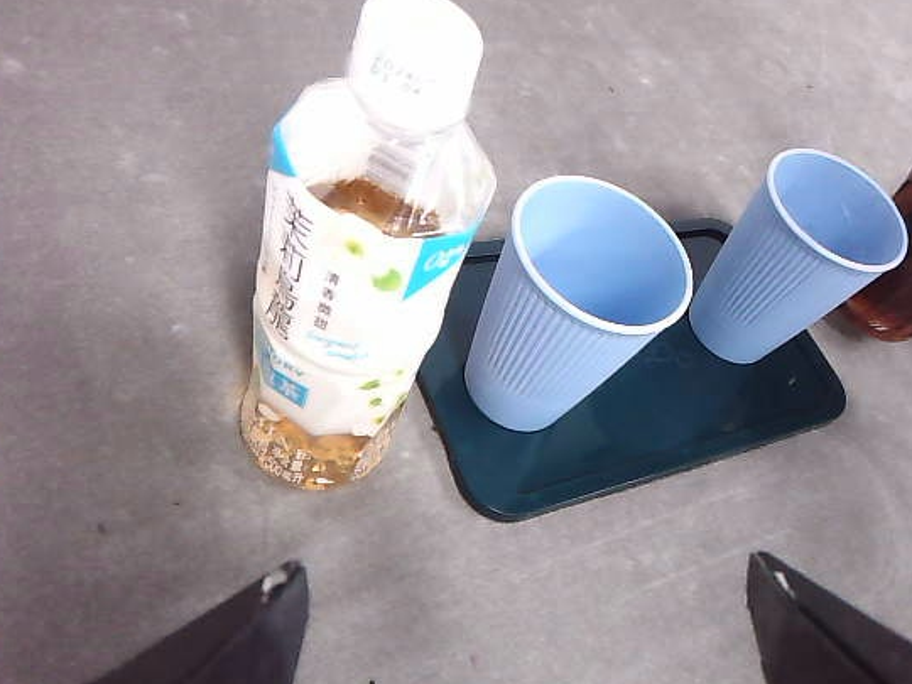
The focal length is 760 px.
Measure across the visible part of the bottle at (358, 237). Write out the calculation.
Physical size: about 6.1 cm
Endpoints: (263, 227), (465, 250)
Size in pixels = sqrt((465 - 263)^2 + (250 - 227)^2) = 203 px
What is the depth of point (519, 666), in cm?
32.7
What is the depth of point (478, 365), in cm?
36.0
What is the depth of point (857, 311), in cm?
50.0
